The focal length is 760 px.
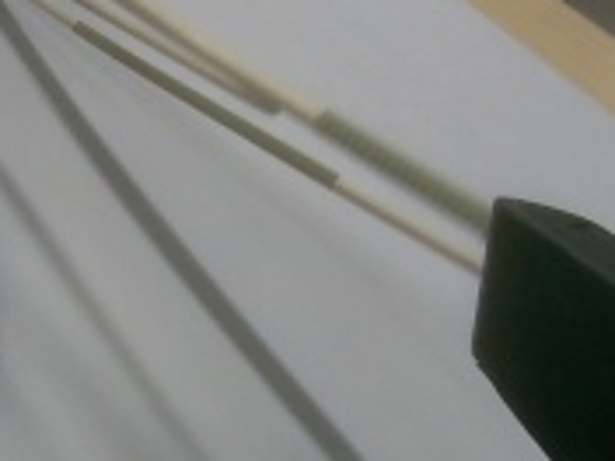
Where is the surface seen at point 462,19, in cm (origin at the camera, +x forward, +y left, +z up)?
(46.2, -8.9, 12.4)

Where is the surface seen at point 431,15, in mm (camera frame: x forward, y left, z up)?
(458, -70, 126)

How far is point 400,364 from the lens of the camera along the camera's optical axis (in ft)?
1.050

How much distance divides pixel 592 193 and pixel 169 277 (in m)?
0.220

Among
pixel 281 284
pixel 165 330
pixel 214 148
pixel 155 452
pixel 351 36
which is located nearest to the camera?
pixel 155 452

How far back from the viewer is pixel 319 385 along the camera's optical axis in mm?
303

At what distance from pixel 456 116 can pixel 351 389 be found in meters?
0.171

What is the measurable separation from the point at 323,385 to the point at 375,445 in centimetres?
2.8

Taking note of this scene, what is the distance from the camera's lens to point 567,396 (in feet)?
0.298

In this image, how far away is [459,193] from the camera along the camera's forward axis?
37.1 centimetres

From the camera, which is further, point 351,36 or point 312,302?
point 351,36

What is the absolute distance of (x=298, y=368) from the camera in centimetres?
30.5

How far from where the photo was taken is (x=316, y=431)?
293 millimetres

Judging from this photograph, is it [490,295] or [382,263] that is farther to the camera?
[382,263]

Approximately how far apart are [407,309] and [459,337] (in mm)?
24

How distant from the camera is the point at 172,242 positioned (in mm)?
320

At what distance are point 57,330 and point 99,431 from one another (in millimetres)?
43

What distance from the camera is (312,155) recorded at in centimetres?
36.9

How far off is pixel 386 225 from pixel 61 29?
189 mm

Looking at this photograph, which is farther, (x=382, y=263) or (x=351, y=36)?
(x=351, y=36)

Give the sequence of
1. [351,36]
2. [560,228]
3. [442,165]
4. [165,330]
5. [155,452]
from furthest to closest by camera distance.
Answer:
[351,36]
[442,165]
[165,330]
[155,452]
[560,228]

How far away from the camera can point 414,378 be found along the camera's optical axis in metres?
0.319

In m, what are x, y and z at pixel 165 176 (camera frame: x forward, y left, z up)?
(0.338, 0.064, 0.024)
